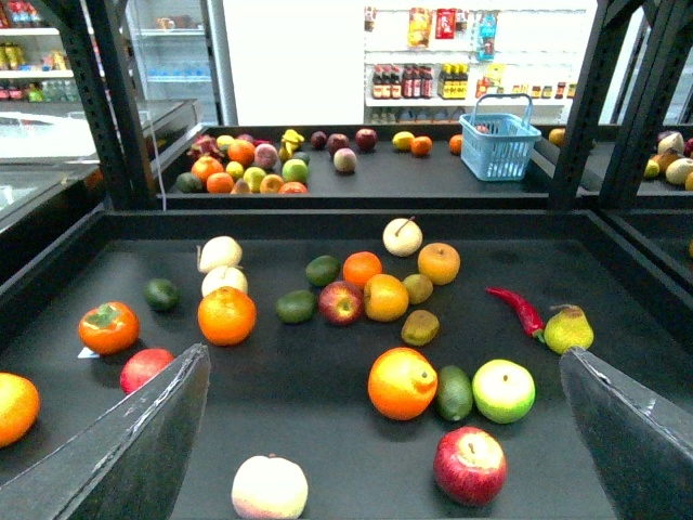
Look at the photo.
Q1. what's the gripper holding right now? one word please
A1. nothing

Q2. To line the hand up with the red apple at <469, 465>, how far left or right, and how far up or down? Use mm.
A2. right 125mm; down 355mm

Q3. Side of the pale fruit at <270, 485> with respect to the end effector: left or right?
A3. left

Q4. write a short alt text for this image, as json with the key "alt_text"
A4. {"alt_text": "colorful fruit and vegetables spread across a dark grocery display, with shelves of bottles and packets in the background"}

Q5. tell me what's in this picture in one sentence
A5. a gripper's two grey fingers reach over a dark display surface scattered with assorted fruit and vegetables, with more produce, a light blue basket and stocked store shelves behind it.

